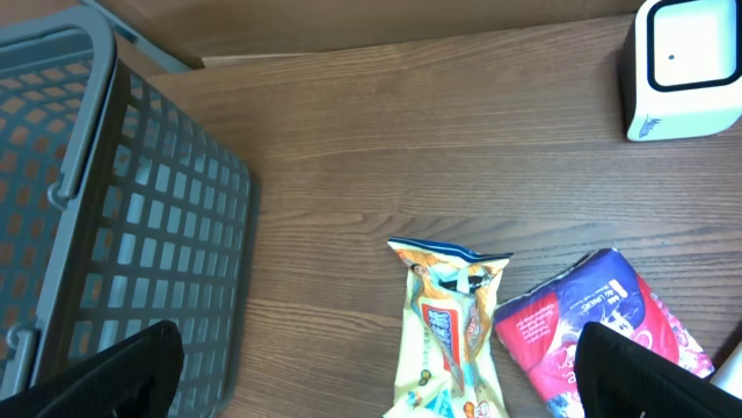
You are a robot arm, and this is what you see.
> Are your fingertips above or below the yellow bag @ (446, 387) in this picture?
above
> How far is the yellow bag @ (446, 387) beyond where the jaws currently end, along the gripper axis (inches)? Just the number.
7.7
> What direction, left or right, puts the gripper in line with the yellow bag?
right
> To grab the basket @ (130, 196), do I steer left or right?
left
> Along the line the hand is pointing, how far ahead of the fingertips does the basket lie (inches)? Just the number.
8.9
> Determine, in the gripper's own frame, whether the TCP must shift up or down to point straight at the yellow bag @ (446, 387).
down
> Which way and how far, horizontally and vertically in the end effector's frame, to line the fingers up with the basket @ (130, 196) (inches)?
left by 8.3, then down by 2.4
